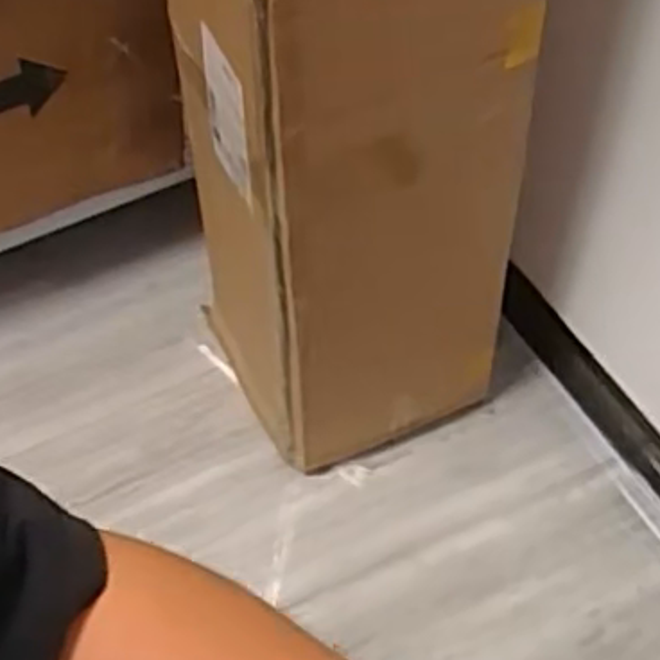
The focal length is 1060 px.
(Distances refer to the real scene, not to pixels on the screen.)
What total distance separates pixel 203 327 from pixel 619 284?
1.316 ft

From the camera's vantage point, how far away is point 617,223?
0.957m

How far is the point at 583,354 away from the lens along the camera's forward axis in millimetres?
1015

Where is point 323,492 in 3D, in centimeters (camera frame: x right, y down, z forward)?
(-0.7, 14.6, 98.3)

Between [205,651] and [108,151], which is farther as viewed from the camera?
[108,151]

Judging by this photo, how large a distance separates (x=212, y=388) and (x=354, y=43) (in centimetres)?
50.1

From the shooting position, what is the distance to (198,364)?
3.423ft

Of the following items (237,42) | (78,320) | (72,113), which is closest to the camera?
(237,42)

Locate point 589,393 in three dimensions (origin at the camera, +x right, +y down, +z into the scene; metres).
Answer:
(0.239, 0.057, 1.024)

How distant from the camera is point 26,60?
802 mm

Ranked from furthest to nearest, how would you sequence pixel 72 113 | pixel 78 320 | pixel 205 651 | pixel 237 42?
pixel 78 320
pixel 72 113
pixel 237 42
pixel 205 651

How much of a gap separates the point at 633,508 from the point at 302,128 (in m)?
0.530

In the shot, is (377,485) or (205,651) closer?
(205,651)

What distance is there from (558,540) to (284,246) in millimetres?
412

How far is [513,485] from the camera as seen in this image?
995mm

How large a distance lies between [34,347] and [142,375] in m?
0.119

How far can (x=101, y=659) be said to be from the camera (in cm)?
33.0

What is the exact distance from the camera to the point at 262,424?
1001 millimetres

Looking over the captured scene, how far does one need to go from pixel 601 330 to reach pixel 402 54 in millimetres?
459

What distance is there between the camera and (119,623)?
334 millimetres

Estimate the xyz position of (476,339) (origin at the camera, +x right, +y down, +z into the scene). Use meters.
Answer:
(0.124, 0.007, 0.932)

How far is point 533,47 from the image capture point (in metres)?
0.681

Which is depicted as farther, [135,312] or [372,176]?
[135,312]
